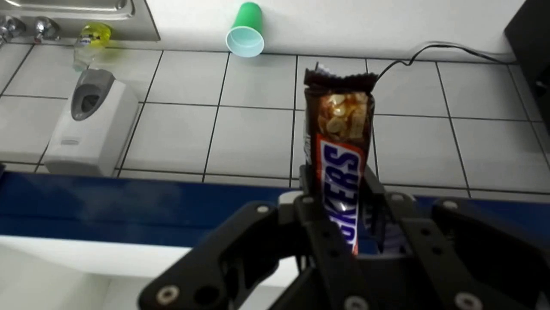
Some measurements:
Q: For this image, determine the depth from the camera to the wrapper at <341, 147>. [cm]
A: Depth: 14.7 centimetres.
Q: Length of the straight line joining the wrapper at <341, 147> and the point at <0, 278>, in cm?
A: Estimated: 49.0 centimetres.
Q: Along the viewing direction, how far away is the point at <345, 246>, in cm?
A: Roughly 9.3 centimetres from the viewpoint.
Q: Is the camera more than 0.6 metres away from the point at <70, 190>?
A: no
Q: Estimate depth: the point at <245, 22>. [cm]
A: The camera is 75.0 centimetres from the point at <245, 22>.
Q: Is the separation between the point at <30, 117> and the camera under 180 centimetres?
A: yes
